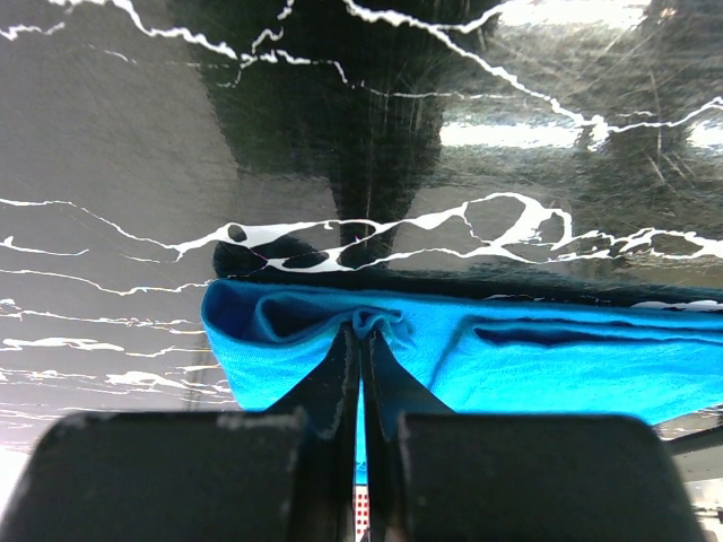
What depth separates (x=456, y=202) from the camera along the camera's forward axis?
96mm

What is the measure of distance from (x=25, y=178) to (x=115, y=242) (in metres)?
0.026

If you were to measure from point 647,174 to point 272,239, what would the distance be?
8.4cm

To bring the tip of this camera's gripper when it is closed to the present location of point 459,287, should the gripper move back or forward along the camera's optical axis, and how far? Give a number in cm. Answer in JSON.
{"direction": "back", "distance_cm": 1.9}

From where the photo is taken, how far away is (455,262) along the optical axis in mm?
118

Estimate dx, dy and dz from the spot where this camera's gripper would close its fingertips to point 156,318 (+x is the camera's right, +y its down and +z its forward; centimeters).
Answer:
(-7.4, -0.4, 1.1)

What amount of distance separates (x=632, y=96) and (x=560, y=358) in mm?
112

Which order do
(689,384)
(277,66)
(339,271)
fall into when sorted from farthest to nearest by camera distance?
(689,384), (339,271), (277,66)

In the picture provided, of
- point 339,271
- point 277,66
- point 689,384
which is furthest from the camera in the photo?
point 689,384

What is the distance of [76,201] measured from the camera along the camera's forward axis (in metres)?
0.101

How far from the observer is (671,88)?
0.069m

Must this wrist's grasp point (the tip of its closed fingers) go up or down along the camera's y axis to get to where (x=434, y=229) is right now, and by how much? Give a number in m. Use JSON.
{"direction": "up", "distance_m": 0.030}

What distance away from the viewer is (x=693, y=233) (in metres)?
0.102

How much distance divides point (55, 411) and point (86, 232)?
0.283m

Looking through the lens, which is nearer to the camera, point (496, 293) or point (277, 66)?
point (277, 66)

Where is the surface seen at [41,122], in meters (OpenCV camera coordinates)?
(-0.060, -0.028, 0.081)

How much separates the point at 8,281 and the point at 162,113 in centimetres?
10.3

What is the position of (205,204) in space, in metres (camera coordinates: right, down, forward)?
(-0.037, -0.016, 0.101)

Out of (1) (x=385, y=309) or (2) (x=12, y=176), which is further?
(1) (x=385, y=309)

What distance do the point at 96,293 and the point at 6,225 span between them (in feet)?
0.124

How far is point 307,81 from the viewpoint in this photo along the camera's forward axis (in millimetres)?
71

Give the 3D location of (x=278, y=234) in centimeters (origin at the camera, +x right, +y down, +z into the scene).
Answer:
(-2.2, -1.0, 11.0)

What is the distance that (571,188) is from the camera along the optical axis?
0.091 meters

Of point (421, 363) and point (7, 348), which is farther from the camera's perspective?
point (7, 348)

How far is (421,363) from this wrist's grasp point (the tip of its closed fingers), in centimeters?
3.5

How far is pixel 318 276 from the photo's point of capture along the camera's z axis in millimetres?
128

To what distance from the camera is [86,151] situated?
0.087 metres
